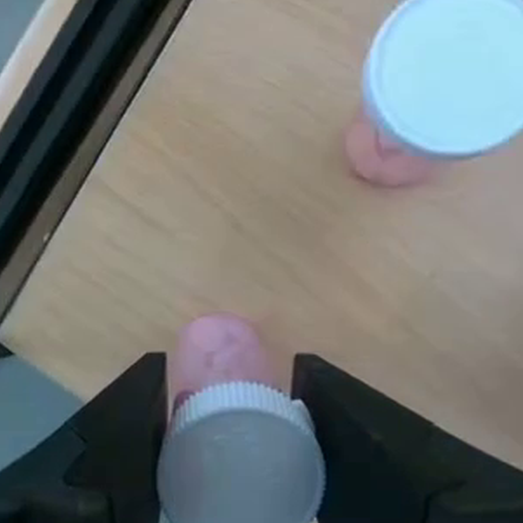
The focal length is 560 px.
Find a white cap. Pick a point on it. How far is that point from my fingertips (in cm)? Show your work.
Where the fingertips would meet: pixel (232, 378), depth ≈ 11.0 cm
White cap: pixel (242, 468), depth ≈ 8.0 cm
Forward = object depth − fingertip depth = 8.0 − 11.0 = -3.0 cm
Right of the fingertips ≈ -0.1 cm
Down from the fingertips ≈ 0.8 cm
Straight-line distance = √(forward² + right² + down²) = √((-3.0)² + (-0.1)² + 0.8²) = 3.1 cm
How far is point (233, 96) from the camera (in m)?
0.162
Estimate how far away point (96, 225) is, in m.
0.173
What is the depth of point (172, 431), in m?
0.081
